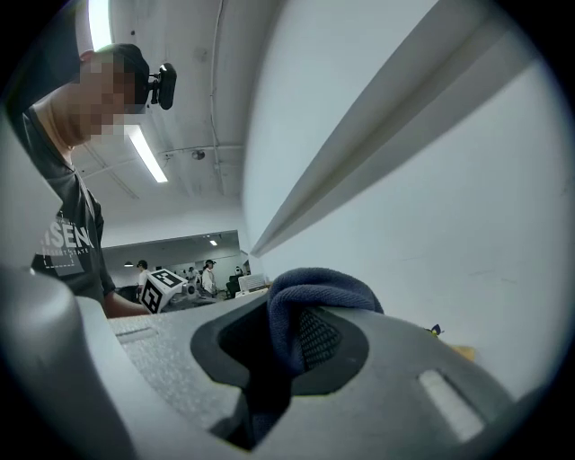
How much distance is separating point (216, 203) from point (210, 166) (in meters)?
0.965

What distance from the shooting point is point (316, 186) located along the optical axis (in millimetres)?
683

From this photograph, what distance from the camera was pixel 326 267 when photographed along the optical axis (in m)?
0.742

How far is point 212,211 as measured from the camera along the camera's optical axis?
3.076 meters

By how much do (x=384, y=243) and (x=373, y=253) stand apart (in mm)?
67

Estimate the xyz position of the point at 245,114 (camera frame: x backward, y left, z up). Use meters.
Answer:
(-1.554, 0.561, 1.597)

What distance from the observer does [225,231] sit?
3.053 metres

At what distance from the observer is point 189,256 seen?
4331mm

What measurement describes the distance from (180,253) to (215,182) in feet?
10.678

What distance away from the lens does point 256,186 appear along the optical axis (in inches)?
54.91

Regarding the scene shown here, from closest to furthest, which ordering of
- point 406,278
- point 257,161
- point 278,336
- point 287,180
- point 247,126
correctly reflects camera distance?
point 278,336, point 406,278, point 287,180, point 257,161, point 247,126

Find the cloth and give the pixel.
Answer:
[314, 287]

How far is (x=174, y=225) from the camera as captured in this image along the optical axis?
8.868 feet

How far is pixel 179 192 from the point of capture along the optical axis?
290.5 centimetres

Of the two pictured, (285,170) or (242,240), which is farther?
(242,240)

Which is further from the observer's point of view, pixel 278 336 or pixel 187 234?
pixel 187 234

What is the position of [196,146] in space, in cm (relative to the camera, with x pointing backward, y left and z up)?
(-178.5, 144.9, 131.0)

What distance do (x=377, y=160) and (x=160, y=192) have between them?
428.3cm
